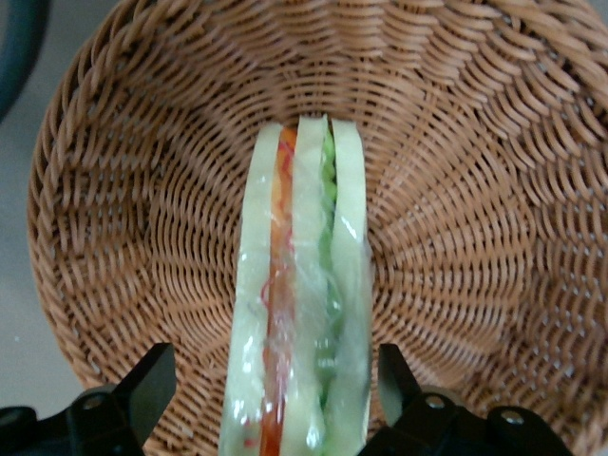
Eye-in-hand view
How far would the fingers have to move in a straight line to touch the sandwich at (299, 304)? approx. 0.045 metres
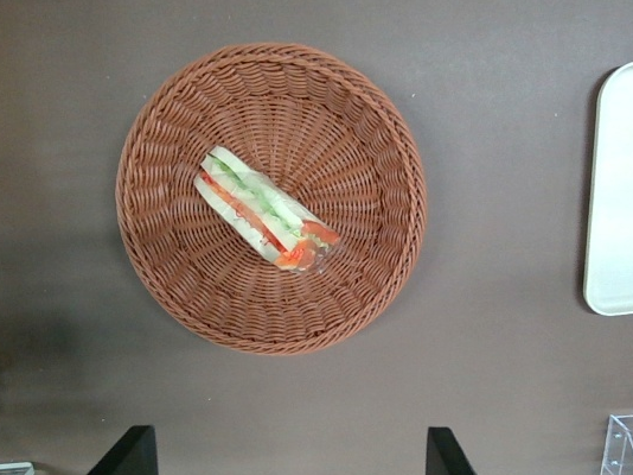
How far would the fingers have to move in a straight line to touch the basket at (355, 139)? approx. 0.361 metres
